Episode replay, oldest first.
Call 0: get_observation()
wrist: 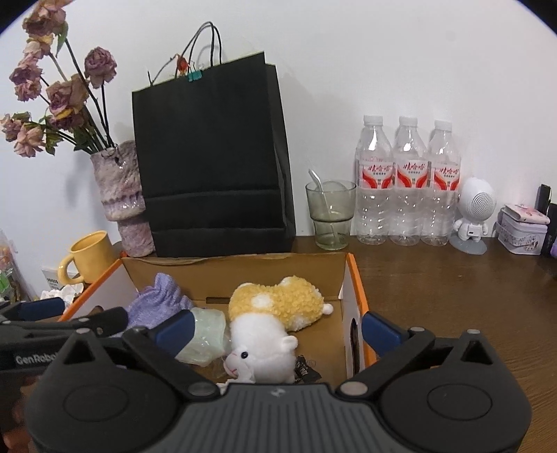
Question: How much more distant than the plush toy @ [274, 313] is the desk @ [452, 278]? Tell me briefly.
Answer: Roughly 8.5 cm farther from the camera.

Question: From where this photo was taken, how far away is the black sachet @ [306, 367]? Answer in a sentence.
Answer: It's 22.9 cm away.

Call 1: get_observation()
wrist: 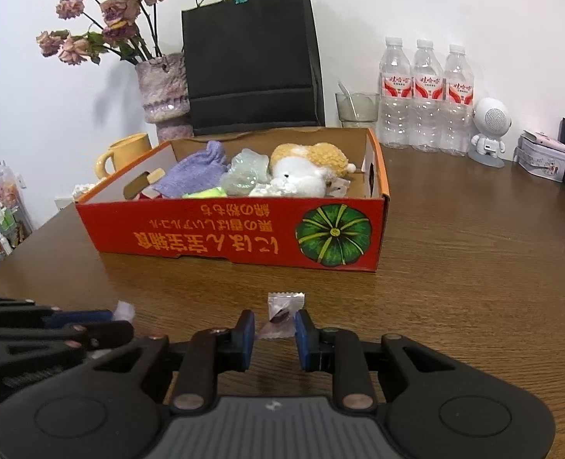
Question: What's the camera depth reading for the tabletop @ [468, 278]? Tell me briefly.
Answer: Somewhere near 21.7 cm.

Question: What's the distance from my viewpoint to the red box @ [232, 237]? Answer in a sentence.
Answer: That's 24.6 cm.

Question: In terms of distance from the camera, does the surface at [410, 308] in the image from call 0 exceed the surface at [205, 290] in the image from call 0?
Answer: no

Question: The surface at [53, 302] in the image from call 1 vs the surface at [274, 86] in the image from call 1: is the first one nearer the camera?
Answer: yes

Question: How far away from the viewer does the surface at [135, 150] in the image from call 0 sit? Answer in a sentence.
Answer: The depth is 41.6 cm.

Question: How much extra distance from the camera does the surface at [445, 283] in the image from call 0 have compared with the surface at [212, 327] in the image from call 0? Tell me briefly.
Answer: Just about 9.9 cm.

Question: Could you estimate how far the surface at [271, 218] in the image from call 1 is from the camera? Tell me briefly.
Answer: Approximately 22.6 cm.

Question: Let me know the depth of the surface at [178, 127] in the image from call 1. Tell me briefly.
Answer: Roughly 58.6 cm from the viewpoint.

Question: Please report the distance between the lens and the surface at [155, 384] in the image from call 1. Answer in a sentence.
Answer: I'd say 6.7 cm.

